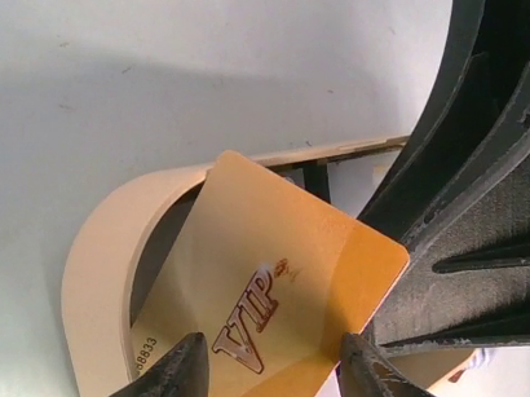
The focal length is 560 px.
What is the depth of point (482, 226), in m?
0.148
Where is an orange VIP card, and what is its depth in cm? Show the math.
Position in the image: (277, 277)
Opposite edges: (160, 272), (331, 369)
Apparent span = √((331 − 160)² + (369 − 272)²) = 197 px
Real span ≈ 5.2 cm
Distance from the camera = focal length × real span ÷ apparent span = 560 × 5.2 ÷ 197 = 14.8 cm
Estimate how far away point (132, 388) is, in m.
0.103
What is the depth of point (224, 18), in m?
0.190
